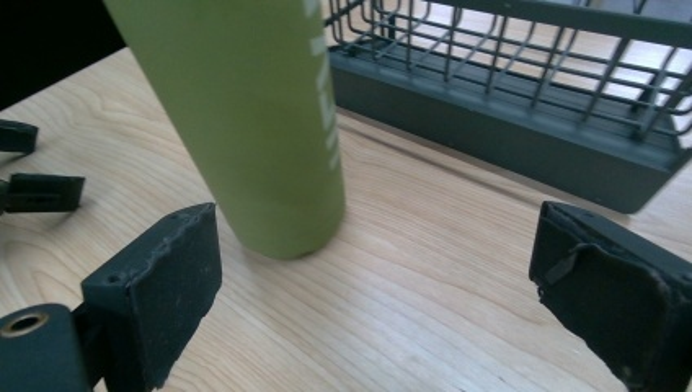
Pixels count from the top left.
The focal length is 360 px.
The surface at x=257, y=368 is it farther from camera than the upright green bottle at x=245, y=115?

Yes

which of the surface at x=629, y=123 and the surface at x=150, y=59 does the camera see from farther away

The surface at x=629, y=123

If you measured straight from the upright green bottle at x=245, y=115 to the surface at x=150, y=59 with a ruler, what would you get?

3.3 cm

Let me check the distance from the surface at x=257, y=368 to the surface at x=222, y=41.

14.2 cm

how far is it the surface at x=270, y=54 to the surface at x=304, y=61

1.4 cm

Camera distance of the surface at x=222, y=41?

10.4 cm

distance from camera to the surface at x=304, y=61?

12.3 cm

